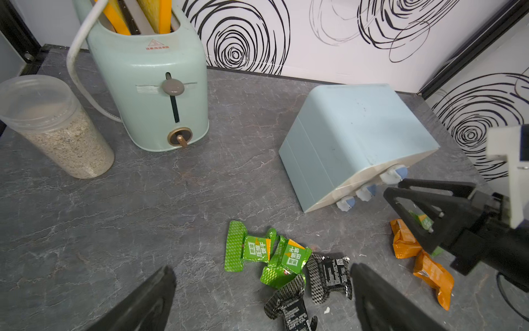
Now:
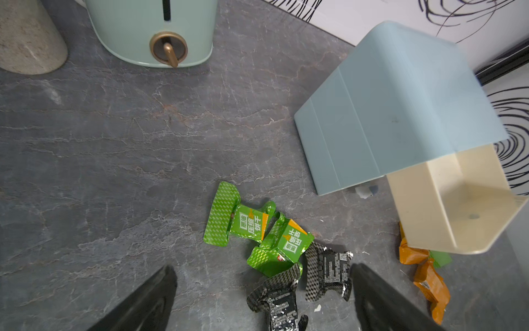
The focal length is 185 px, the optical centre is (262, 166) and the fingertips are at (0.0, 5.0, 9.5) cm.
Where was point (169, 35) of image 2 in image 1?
[179, 129]
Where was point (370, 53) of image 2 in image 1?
[312, 109]
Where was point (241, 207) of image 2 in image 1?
[248, 237]
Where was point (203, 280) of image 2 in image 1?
[229, 301]
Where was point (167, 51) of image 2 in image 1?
[179, 140]
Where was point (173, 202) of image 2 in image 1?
[198, 244]
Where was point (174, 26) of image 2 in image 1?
[182, 123]
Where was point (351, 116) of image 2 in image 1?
[313, 151]
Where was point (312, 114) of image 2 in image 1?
[289, 151]
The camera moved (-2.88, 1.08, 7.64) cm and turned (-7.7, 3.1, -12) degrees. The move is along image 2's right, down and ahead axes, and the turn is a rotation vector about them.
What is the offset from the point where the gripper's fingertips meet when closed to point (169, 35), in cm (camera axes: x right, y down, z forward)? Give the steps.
Same point in image 1: (179, 129)
Lens distortion: small, but non-square pixels can throw off triangulation
Depth by eye ≈ 19.5 cm
Right of the camera ≈ -9.9 cm
Down from the camera ≈ -13.0 cm
Offset = (right, down, depth) − fingertips = (-9.9, -13.0, 19.5) − (0.0, 5.0, 9.5) = (-9.9, -18.0, 10.0) cm
Between the fingers? no
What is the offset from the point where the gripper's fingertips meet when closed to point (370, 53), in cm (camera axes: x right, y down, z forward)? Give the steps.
Same point in image 1: (312, 109)
Lens distortion: small
Without the rotation = (312, 109) rotated by (7.7, -3.1, 12) degrees = (317, 93)
Shift in x = 317 − 370 = -53 px
Pixels from centre = 317 − 262 = 55 px
Depth = (focal length × move right − pixels from centre × move ahead) / shift = (185 × (-2.88) − 55 × 7.64) / (-53) = (-532.8 − 420.2) / (-53) = -953 / (-53) = 18.0 cm
Right of the camera ≈ 10.5 cm
Down from the camera ≈ -10.4 cm
Offset = (right, down, depth) − fingertips = (10.5, -10.4, 18.0) − (0.0, 5.0, 9.5) = (10.5, -15.4, 8.5) cm
Between the fingers? no
